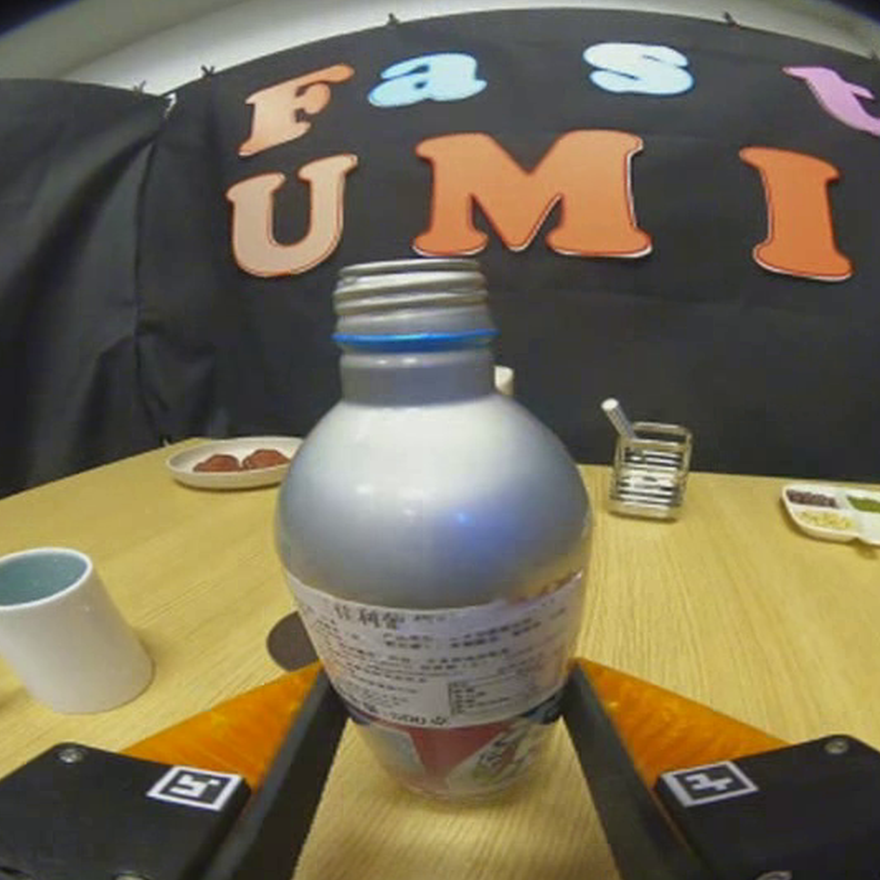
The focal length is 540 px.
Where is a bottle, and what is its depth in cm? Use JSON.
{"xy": [433, 504], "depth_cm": 9.1}
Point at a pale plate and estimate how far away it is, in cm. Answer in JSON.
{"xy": [250, 479], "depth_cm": 66.5}
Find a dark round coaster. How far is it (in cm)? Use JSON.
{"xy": [294, 652], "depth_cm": 32.9}
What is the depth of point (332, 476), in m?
0.096
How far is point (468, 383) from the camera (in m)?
0.097
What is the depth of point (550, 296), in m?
0.803
